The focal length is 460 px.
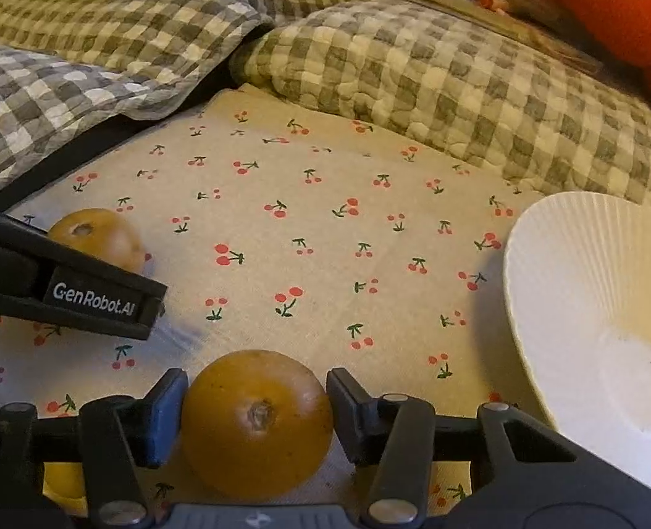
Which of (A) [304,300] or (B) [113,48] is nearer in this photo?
(A) [304,300]

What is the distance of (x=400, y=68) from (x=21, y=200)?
27.8 cm

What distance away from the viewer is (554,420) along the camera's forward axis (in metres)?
0.162

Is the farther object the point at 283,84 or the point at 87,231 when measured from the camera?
the point at 283,84

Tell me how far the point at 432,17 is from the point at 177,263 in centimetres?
30.1

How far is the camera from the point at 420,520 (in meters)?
0.058

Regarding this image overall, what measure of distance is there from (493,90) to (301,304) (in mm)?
209

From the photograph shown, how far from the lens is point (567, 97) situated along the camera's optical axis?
0.295m

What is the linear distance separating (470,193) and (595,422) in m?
0.165

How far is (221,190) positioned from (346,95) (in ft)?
0.434

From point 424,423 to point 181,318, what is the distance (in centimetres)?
15.2

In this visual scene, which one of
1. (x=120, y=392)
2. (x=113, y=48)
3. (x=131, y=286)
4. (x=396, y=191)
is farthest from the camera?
(x=113, y=48)

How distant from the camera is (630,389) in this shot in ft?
0.659

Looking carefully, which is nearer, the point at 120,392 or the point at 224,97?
the point at 120,392

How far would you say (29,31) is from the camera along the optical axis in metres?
0.388

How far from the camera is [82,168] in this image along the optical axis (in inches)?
11.03

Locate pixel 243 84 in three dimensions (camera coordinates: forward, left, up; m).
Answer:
(0.367, 0.066, 0.154)

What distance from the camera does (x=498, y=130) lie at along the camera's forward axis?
0.299 m

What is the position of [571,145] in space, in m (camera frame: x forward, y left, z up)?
(0.283, -0.176, 0.082)

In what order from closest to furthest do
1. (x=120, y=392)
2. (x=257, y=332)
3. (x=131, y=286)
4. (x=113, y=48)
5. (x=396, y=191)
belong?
(x=131, y=286) → (x=120, y=392) → (x=257, y=332) → (x=396, y=191) → (x=113, y=48)

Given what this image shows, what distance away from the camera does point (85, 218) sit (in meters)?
0.191

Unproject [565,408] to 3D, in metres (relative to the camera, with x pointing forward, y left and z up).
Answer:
(0.174, -0.107, -0.061)

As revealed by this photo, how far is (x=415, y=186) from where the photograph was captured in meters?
0.292
